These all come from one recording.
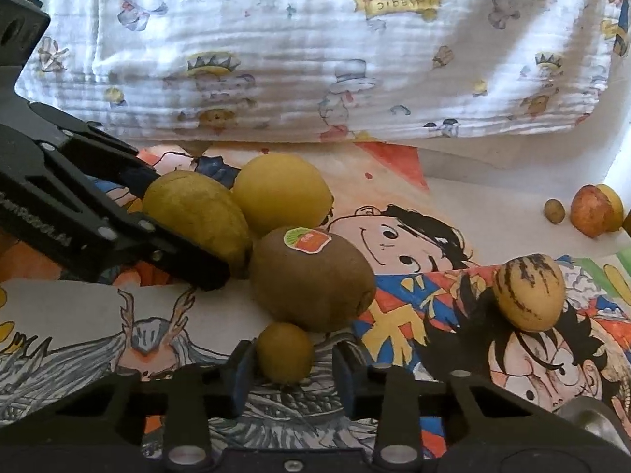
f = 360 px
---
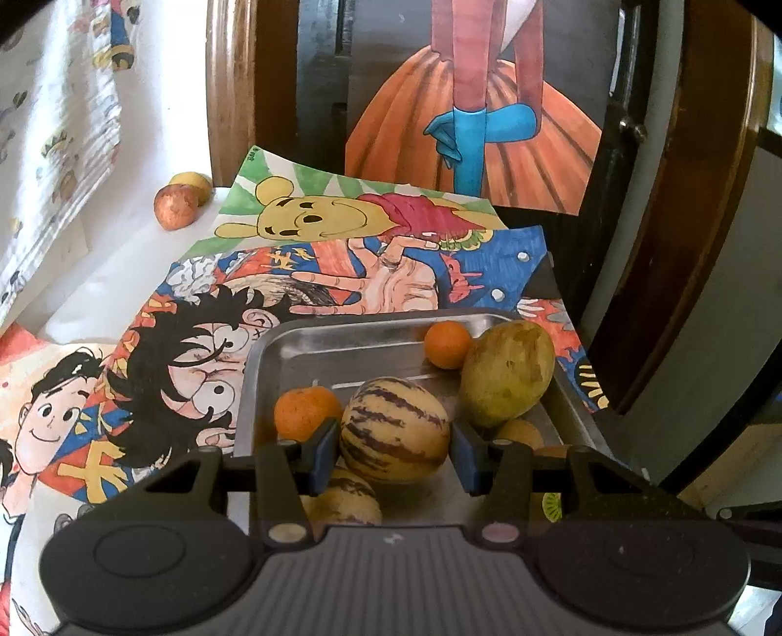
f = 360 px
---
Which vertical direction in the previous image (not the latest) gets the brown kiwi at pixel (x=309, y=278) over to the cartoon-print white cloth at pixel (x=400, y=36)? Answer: up
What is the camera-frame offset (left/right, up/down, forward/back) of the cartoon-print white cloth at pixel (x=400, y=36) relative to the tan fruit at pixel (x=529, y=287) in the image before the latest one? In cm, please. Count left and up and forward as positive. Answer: 6.7, 18.4, 3.3
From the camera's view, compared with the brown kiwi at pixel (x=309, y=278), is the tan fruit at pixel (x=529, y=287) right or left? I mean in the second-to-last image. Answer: right
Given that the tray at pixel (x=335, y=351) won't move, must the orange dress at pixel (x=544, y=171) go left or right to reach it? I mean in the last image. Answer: left
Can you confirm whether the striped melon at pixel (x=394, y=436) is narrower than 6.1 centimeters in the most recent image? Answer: yep
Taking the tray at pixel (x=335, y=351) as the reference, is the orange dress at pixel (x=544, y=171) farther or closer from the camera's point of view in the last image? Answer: farther
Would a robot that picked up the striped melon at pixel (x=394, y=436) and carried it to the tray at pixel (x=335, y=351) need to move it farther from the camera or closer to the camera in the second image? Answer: farther
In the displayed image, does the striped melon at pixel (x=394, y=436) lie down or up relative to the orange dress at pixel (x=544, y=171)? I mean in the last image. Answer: down
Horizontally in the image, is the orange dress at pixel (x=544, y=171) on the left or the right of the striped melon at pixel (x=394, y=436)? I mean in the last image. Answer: right
